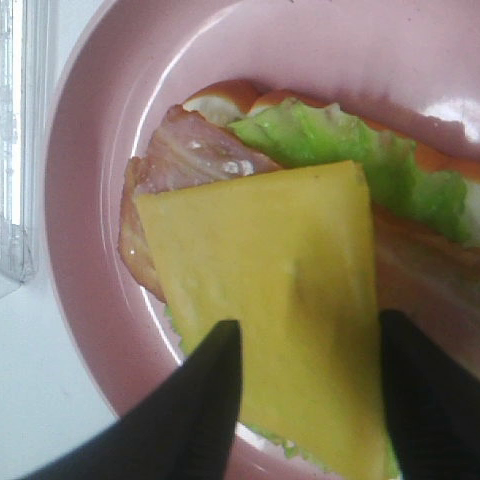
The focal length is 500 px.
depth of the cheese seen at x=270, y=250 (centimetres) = 13
